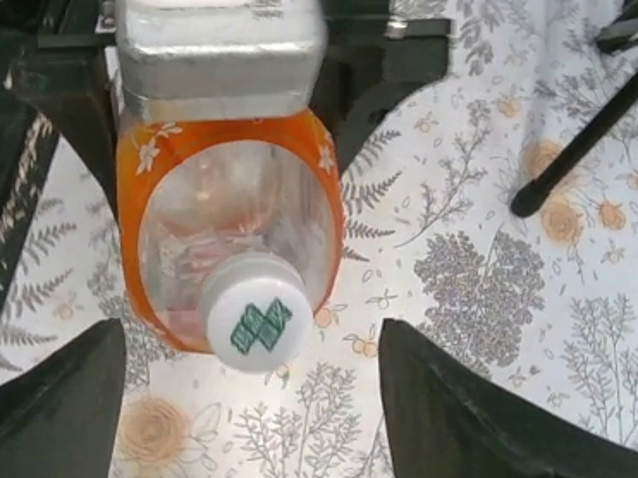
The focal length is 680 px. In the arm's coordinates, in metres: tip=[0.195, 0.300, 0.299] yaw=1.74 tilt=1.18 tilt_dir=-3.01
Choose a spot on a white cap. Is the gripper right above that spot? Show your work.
White cap: pixel (255, 308)
Spot straight below the gripper: (241, 356)
Gap right in the picture ≈ 0.003 m
Gap up in the picture ≈ 0.011 m
Picture right, in the arm's axes = (cos(yaw), sin(yaw)) = (cos(1.74), sin(1.74)) = (-0.168, 0.986)
Picture up, in the arm's axes = (-sin(yaw), cos(yaw)) = (-0.986, -0.168)
Move = gap right × picture right + gap up × picture up = 0.003 × (-0.168, 0.986) + 0.011 × (-0.986, -0.168) = (-0.011, 0.001) m
Target = tip + move = (0.195, 0.300) + (-0.011, 0.001) = (0.184, 0.301) m
Length of the move = √((-0.011)² + 0.001²) = 0.011 m
Lined up (within 0.02 m)? 0.011 < 0.02, so yes
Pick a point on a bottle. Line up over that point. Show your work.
Bottle: pixel (229, 205)
Spot straight below the gripper: (241, 356)
Gap right in the picture ≈ -0.004 m
Gap up in the picture ≈ 0.050 m
Picture right, in the arm's axes = (cos(yaw), sin(yaw)) = (cos(1.74), sin(1.74)) = (-0.168, 0.986)
Picture up, in the arm's axes = (-sin(yaw), cos(yaw)) = (-0.986, -0.168)
Move = gap right × picture right + gap up × picture up = -0.004 × (-0.168, 0.986) + 0.050 × (-0.986, -0.168) = (-0.049, -0.012) m
Target = tip + move = (0.195, 0.300) + (-0.049, -0.012) = (0.146, 0.288) m
Length of the move = √((-0.049)² + (-0.012)²) = 0.050 m
Already lined up (within 0.02 m)? 0.050 ≥ 0.02, so no
